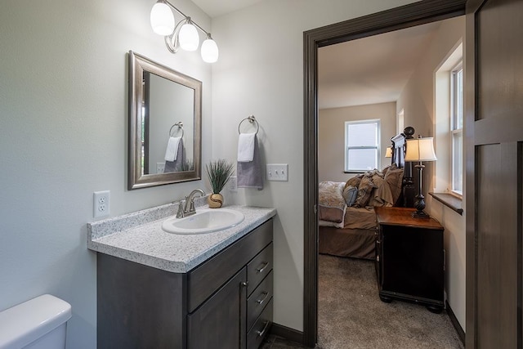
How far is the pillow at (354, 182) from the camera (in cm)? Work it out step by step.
Opposite edges: (343, 189), (363, 174)
Actual size: about 34.9 cm
Apparent size = sqrt((363 - 343)^2 + (189 - 174)^2) = 25 px
Focal length: about 230 px
Distance from the camera = focal length * actual size / apparent size = 230 * 34.9 / 25 = 321.1 cm
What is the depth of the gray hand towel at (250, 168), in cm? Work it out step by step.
Opposite edges: (255, 134), (250, 188)
Actual size: about 38.5 cm
Apparent size = sqrt((255 - 250)^2 + (188 - 134)^2) = 54 px
Distance from the camera = focal length * actual size / apparent size = 230 * 38.5 / 54 = 164.0 cm
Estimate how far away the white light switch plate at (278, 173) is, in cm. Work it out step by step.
Opposite edges: (266, 172), (288, 172)
Actual size: about 15.2 cm
Apparent size = 288 - 266 = 22 px
Distance from the camera = focal length * actual size / apparent size = 230 * 15.2 / 22 = 158.9 cm
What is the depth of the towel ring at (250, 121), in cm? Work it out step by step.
Opposite edges: (237, 125), (259, 125)
Actual size: about 15.9 cm
Apparent size = 259 - 237 = 22 px
Distance from the camera = focal length * actual size / apparent size = 230 * 15.9 / 22 = 166.2 cm
